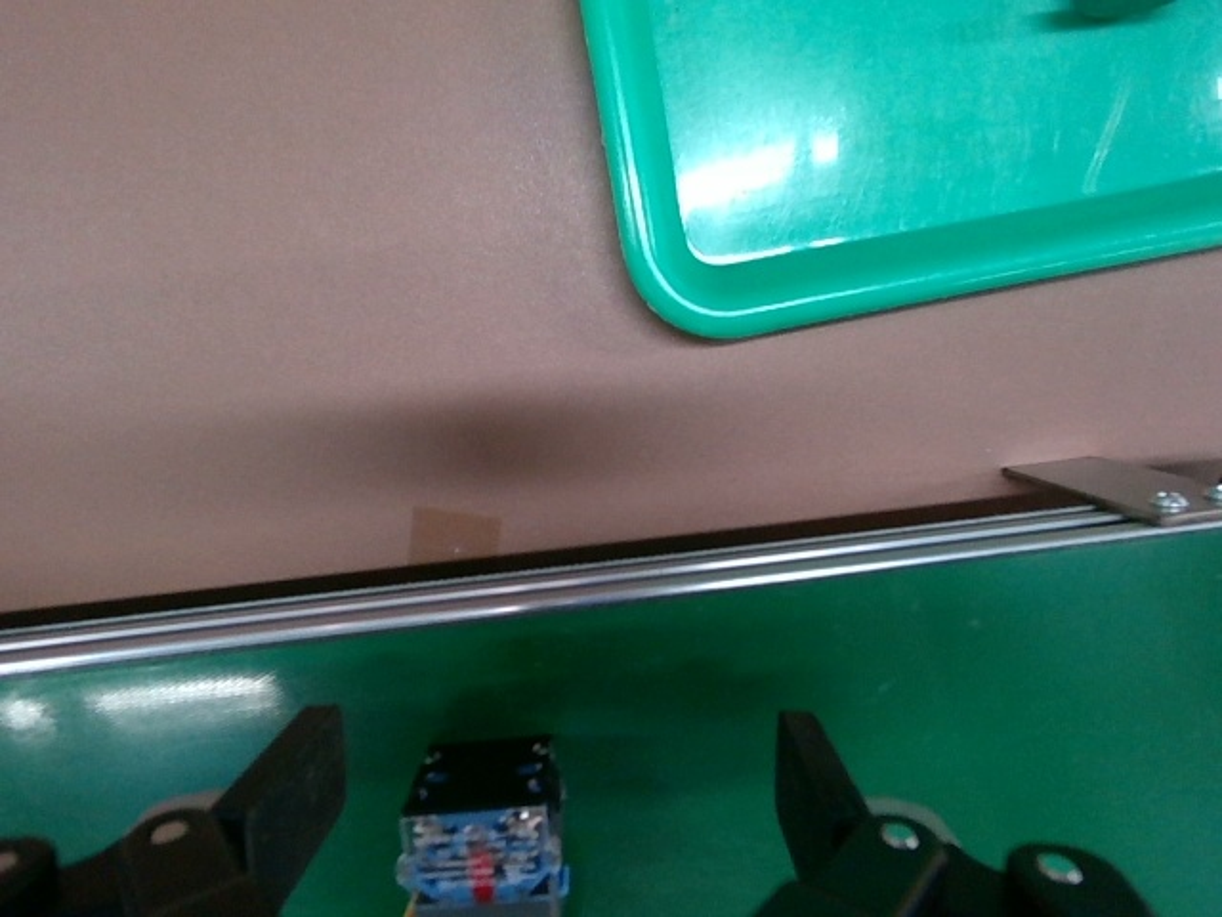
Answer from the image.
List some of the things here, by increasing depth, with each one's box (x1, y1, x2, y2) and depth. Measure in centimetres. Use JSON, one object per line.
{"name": "metal bracket", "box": [1002, 457, 1222, 527], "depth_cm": 19.5}
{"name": "green plastic tray", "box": [582, 0, 1222, 338], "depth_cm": 22.7}

